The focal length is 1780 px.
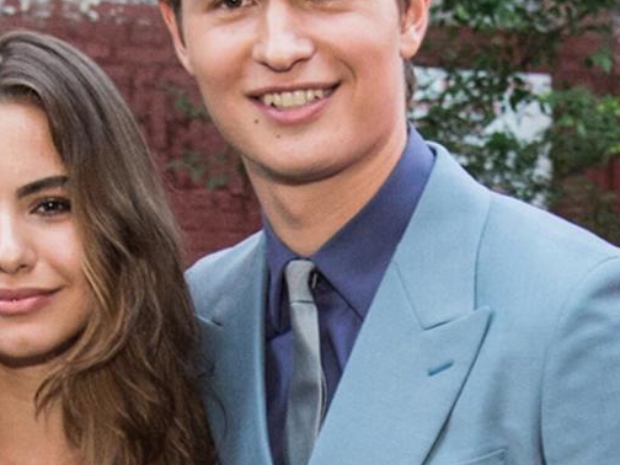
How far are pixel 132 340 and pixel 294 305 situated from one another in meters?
0.48

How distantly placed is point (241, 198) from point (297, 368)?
17.4 feet

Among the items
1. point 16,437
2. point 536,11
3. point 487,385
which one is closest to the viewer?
point 487,385

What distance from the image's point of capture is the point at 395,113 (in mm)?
2551

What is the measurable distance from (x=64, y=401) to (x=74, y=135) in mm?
458

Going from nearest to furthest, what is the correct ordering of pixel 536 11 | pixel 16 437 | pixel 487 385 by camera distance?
pixel 487 385 < pixel 16 437 < pixel 536 11

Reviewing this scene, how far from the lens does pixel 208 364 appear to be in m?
2.93

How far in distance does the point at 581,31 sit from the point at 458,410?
186 inches

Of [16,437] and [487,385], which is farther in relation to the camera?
[16,437]

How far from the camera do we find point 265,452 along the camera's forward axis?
2.55m

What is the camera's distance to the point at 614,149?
20.7 feet

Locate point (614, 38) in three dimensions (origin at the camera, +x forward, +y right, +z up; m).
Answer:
(7.67, 1.30, 0.82)

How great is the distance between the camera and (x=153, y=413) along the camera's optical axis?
2.94m

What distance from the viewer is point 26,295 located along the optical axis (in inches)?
113

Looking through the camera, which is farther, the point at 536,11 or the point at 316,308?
the point at 536,11

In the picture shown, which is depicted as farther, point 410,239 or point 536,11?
point 536,11

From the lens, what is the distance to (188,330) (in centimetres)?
299

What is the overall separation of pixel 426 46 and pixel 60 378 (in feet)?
15.3

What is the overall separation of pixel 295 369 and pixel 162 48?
5400 mm

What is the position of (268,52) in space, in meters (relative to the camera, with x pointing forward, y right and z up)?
(2.44, -0.06, 0.25)

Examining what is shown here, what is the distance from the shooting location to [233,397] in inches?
109

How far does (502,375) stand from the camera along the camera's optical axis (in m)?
2.26

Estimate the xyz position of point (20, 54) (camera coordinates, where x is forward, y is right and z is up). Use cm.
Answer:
(300, -49, 30)
